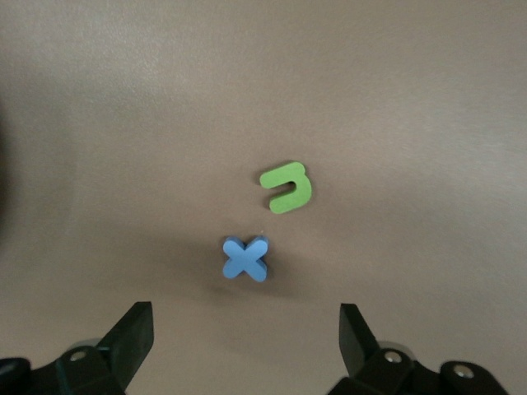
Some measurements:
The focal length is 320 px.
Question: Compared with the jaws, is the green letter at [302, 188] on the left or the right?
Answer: Right

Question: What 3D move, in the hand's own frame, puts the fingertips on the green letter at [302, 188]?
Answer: Right 2.9 cm, up 6.9 cm, forward 0.7 cm

